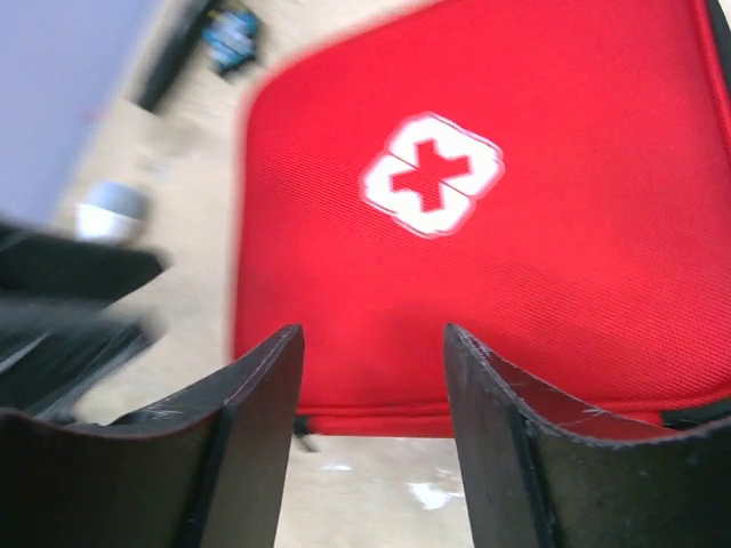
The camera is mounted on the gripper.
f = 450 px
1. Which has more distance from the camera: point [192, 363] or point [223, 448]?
point [192, 363]
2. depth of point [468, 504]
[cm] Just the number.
10.7
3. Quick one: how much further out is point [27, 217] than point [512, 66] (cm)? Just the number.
36.0
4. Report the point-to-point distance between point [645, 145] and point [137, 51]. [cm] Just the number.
58.9
